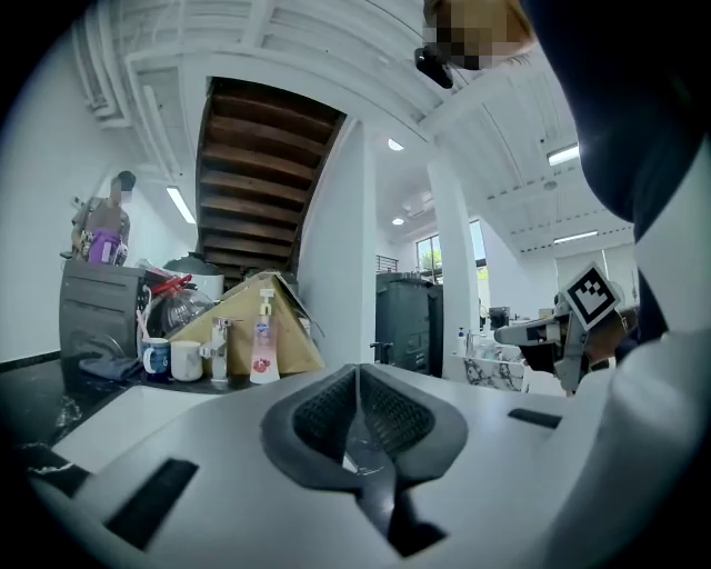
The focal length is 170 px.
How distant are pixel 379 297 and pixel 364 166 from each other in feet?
3.08

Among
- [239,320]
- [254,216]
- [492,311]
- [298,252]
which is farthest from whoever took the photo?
[492,311]

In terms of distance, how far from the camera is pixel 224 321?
1.219 ft

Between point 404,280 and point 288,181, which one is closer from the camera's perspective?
point 404,280

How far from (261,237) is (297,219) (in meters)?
0.51

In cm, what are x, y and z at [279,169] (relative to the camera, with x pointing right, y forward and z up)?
(-75.6, 137.4, 113.0)

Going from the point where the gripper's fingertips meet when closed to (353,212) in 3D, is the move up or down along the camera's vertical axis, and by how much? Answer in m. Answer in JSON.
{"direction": "up", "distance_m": 0.539}

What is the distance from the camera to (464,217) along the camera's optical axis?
1.32 m

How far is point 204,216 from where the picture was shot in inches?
58.21

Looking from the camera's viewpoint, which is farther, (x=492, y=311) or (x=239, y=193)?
(x=492, y=311)

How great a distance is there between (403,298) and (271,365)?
36.90 inches

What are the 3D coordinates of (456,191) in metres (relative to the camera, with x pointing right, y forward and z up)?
(0.932, 1.320, 0.870)

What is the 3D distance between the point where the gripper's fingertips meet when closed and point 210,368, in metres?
0.48

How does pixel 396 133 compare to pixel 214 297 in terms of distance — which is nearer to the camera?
pixel 214 297

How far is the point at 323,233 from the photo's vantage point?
1.59m

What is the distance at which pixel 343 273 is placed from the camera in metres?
1.11

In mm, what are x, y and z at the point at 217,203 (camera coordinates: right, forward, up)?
(-1494, 1393, 866)

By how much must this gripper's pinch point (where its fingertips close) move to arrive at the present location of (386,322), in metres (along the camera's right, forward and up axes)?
(0.190, 0.984, -0.204)

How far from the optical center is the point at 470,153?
1503 millimetres

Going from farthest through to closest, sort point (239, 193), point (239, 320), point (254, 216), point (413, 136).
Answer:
point (254, 216), point (239, 193), point (413, 136), point (239, 320)

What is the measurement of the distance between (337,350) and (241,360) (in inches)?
29.72

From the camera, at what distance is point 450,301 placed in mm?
1296

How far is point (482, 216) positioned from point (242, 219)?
363.9 cm

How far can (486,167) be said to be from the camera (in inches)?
64.49

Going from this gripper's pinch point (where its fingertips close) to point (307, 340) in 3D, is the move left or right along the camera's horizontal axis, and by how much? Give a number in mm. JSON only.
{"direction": "left", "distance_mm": 169}

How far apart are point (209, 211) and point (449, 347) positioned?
9.244ft

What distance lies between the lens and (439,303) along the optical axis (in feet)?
5.17
